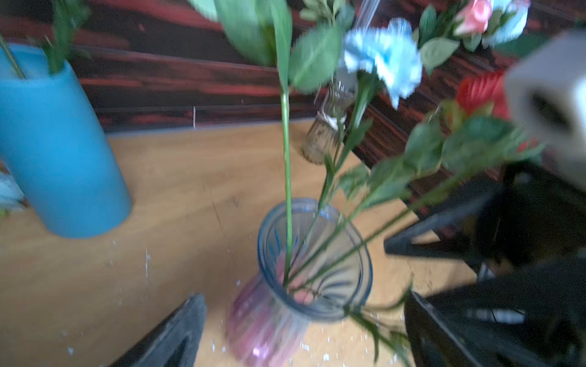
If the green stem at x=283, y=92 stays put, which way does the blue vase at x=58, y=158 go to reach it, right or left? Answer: Right
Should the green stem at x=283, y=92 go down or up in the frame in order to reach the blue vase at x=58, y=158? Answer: Down
